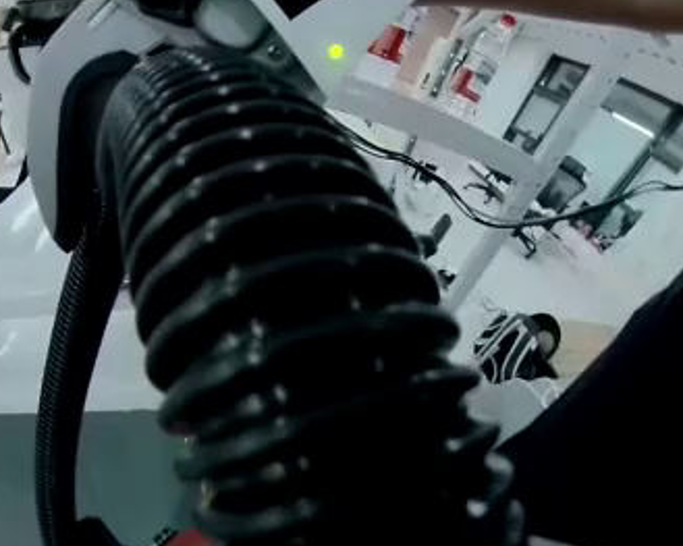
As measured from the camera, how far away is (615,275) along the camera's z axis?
2.657m

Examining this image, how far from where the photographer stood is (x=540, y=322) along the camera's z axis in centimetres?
142.5

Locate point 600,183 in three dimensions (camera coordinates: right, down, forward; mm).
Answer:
(3211, -1398, 3326)

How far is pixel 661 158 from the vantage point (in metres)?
2.673

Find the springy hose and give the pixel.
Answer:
(279, 308)

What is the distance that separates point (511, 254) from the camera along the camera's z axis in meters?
2.966

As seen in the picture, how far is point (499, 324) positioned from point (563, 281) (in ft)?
6.604

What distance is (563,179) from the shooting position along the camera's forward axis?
2.955 m

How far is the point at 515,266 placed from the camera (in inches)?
107.81

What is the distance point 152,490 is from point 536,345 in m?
1.530

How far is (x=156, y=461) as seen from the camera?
0.603m

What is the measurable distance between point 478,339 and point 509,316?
0.236 metres

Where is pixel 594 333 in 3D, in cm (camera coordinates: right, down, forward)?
(199.7, 36.6, 196.9)

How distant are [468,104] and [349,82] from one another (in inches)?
11.22

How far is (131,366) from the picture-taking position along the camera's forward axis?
0.886 metres
